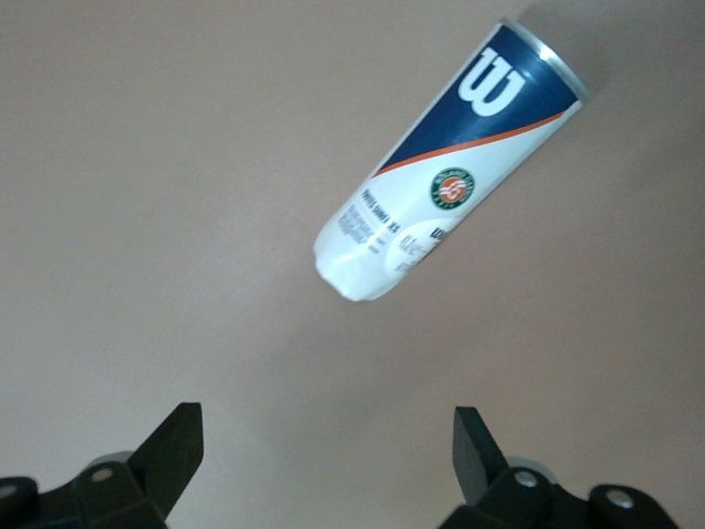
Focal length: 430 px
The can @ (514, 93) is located 212 mm from the end effector's fingertips.
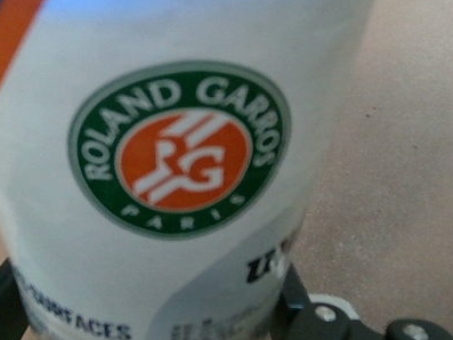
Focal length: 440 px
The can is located 134 mm from the end effector's fingertips.
